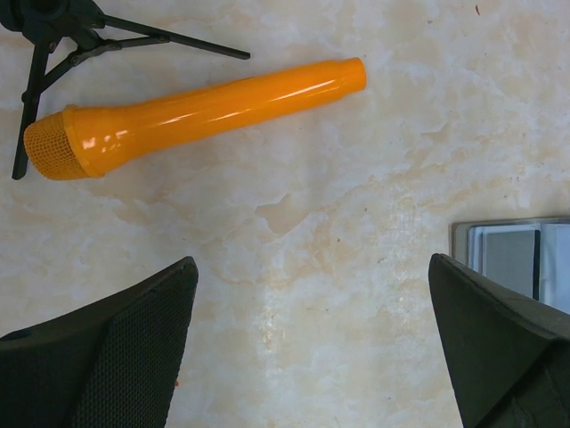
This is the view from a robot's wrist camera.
am i right that point (348,94) is further from camera than point (568,377)
=> yes
What distance separates point (120,187) from point (193,73) in mm?
=> 102mm
What distance is point (11,193) from the camera at in mm?
=> 291mm
Find the real distance, not the image one, between point (237,364) and point (348,94). Use mm.
=> 231mm
What's the camera's distance to point (193,73) in mm?
=> 296mm
